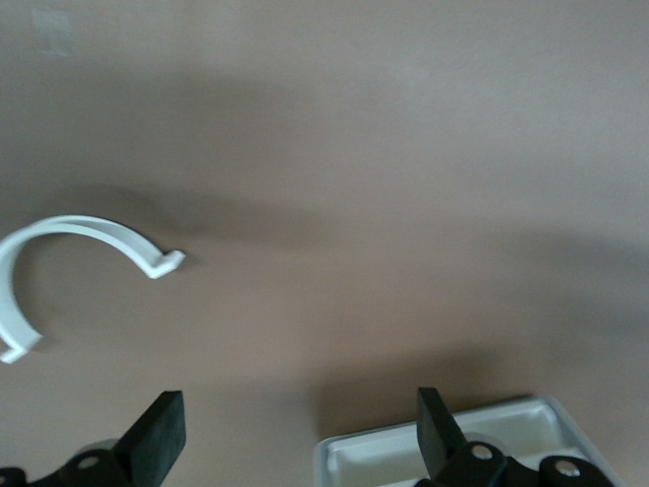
the white curved strip side relative to gripper (left/right):
Left
fingertip approach distance the white curved strip:
20.2 cm
